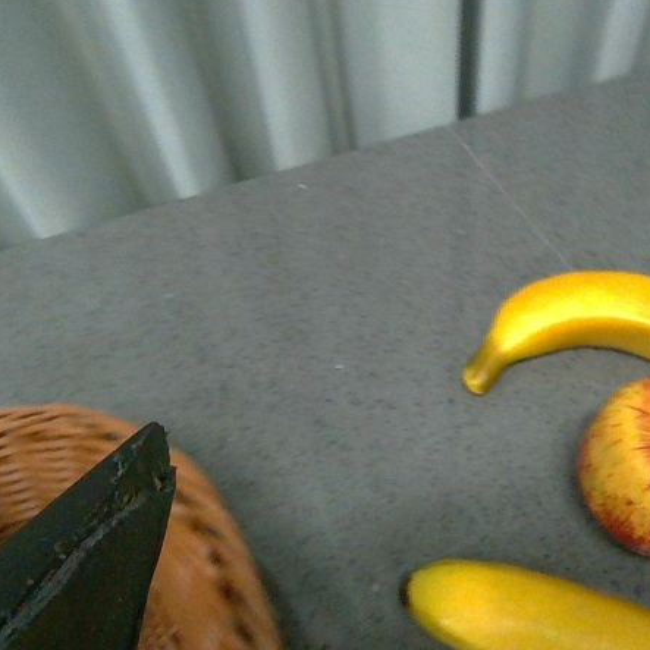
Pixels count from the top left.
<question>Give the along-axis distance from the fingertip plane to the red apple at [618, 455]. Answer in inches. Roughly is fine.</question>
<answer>3 inches</answer>
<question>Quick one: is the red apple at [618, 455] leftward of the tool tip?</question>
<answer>no</answer>
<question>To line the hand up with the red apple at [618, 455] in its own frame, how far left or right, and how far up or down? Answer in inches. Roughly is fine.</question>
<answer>right: 4 inches and down: 4 inches</answer>
